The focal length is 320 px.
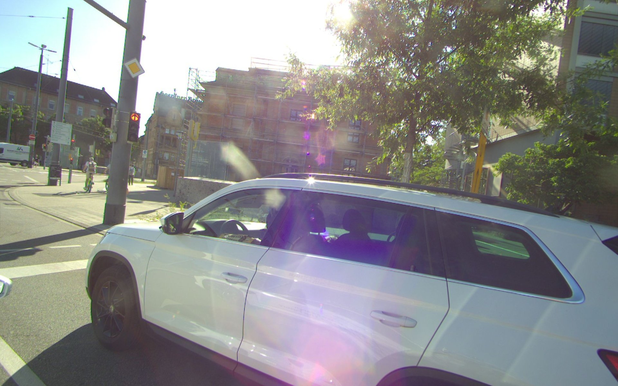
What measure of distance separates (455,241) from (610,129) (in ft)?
10.6

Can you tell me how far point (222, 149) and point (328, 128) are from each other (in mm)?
19357

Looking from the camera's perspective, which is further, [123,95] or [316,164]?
[316,164]

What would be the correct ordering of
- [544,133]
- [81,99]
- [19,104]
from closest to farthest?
[544,133] → [19,104] → [81,99]

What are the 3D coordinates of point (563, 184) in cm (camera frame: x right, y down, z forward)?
(1396, -91, 1750)

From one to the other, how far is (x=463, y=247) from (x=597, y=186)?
2031 centimetres

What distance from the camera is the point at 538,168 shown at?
19309 mm

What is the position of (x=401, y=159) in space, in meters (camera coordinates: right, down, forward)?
(1.57, -0.70, 5.47)

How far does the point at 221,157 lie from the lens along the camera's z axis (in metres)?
24.4

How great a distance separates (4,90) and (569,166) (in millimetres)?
93764

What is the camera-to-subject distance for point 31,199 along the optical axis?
495 inches

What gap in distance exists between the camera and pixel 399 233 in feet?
5.53

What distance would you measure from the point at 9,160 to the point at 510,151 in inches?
2226

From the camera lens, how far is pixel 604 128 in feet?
11.6

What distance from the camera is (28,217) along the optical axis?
348 inches

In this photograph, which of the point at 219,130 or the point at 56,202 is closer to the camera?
the point at 56,202

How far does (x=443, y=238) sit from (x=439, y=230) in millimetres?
45

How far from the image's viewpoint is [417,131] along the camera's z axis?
4.83 meters

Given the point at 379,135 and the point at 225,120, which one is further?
the point at 225,120

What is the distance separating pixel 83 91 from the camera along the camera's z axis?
7736cm

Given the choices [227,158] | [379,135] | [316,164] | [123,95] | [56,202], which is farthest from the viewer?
[316,164]

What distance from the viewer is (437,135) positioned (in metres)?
5.21

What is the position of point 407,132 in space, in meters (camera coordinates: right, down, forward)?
(1.59, -1.08, 5.17)
